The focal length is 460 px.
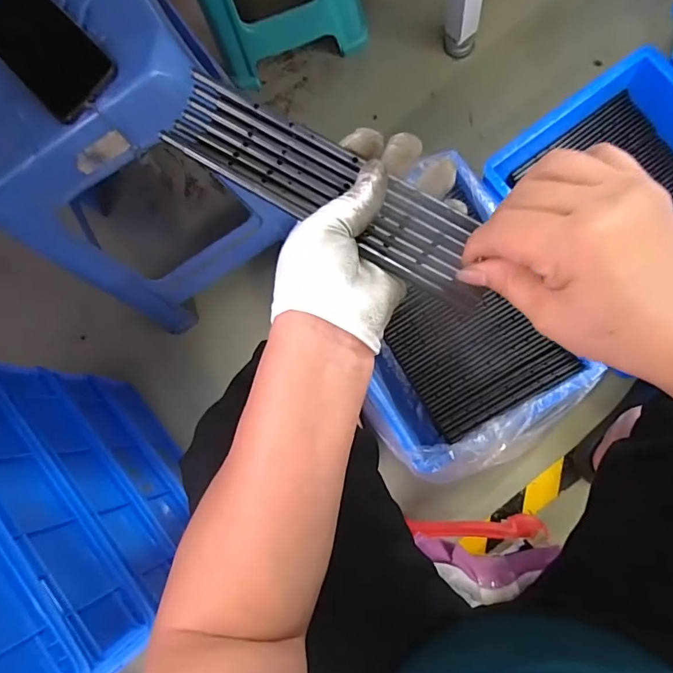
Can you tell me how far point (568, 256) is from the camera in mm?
206

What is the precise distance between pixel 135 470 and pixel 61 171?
15.98 inches

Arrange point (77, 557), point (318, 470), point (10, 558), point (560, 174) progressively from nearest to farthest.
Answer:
1. point (560, 174)
2. point (318, 470)
3. point (10, 558)
4. point (77, 557)

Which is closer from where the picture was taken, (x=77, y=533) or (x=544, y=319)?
(x=544, y=319)

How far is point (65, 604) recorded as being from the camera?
43.4 centimetres

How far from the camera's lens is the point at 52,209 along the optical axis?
20.36 inches

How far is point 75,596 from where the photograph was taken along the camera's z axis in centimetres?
45.1

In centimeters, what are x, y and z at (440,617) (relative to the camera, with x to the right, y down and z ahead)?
(9.1, 24.5, 37.7)

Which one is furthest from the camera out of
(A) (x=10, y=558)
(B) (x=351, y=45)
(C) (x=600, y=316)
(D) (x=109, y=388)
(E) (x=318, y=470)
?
(B) (x=351, y=45)

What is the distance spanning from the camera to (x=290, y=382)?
25.8 centimetres

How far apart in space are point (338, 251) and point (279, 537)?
0.555ft

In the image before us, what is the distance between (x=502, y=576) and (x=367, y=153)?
1.510 ft

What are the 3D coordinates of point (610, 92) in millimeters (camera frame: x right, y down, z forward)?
(444, -389, 757)

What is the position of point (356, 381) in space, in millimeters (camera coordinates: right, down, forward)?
(12, 28, 270)

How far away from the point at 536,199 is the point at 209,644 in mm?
296

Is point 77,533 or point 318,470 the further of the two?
point 77,533

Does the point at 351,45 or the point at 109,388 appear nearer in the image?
the point at 109,388

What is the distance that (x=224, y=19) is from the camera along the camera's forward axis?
801 millimetres

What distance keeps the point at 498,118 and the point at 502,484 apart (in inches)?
25.32

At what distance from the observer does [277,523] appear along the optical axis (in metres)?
0.260

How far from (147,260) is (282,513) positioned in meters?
0.840

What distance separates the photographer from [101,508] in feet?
1.856

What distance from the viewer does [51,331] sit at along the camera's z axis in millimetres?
1023
